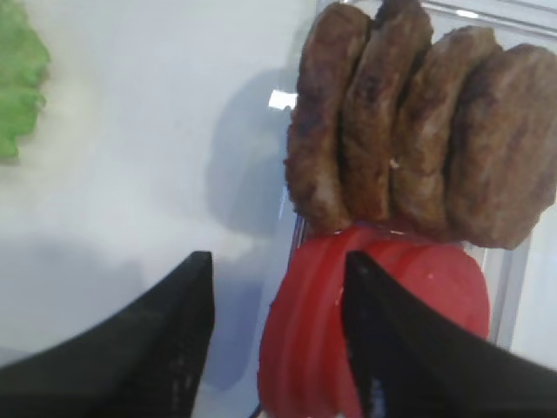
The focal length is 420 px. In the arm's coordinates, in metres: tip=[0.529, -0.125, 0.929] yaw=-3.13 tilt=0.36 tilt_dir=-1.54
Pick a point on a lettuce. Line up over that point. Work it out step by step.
Lettuce: pixel (23, 56)
Where the gripper would land: (279, 241)
Offset right in the picture ≈ -0.116 m
Offset up in the picture ≈ 0.086 m
Picture right, in the arm's axes = (cos(yaw), sin(yaw)) = (cos(-3.13), sin(-3.13)) = (-1.000, -0.012)
Picture up, in the arm's axes = (-sin(yaw), cos(yaw)) = (0.012, -1.000)
Move = offset right × picture right + offset up × picture up = -0.116 × (-1.000, -0.012) + 0.086 × (0.012, -1.000) = (0.117, -0.085) m
Target = tip + move = (0.529, -0.125) + (0.117, -0.085) = (0.646, -0.210) m
Length of the move = √(0.117² + (-0.085)²) = 0.145 m
Already lined up (within 0.02 m)? 0.145 ≥ 0.02, so no
